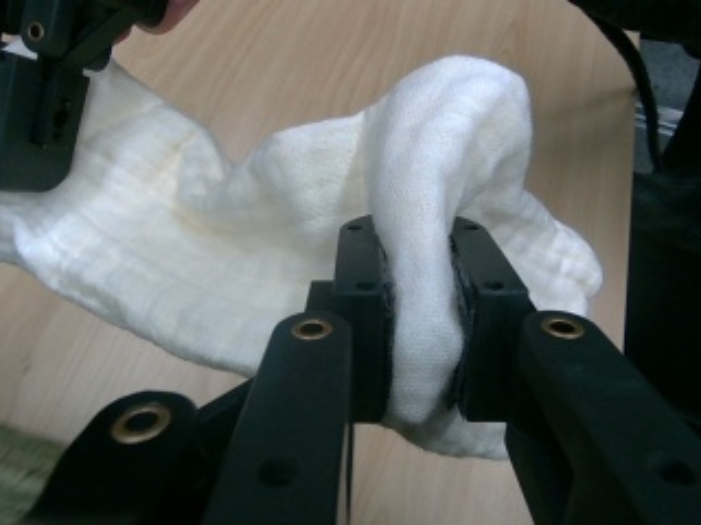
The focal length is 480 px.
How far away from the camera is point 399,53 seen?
418 mm

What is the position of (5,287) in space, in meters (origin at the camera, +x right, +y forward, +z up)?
(-0.224, 0.319, -0.016)

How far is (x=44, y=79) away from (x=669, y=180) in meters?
0.472

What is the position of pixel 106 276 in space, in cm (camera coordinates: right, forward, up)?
(-7.2, 14.4, -0.4)

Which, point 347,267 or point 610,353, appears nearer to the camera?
point 610,353

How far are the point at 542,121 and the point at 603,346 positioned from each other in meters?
0.366

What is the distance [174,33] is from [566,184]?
1.174ft

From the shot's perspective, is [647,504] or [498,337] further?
[498,337]

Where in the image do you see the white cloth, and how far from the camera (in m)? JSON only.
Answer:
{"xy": [272, 235], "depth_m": 0.137}

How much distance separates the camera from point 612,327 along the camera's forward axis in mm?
307

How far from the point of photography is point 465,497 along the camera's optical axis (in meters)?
0.261

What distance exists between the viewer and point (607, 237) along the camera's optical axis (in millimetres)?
337

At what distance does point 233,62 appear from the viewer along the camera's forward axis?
41.1cm

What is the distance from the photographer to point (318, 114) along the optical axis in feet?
1.266

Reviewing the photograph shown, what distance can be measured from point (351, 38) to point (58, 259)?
1.170 feet

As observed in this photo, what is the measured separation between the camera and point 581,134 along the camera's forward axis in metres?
0.379

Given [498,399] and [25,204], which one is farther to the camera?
[25,204]

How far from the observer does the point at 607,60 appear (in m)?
0.418
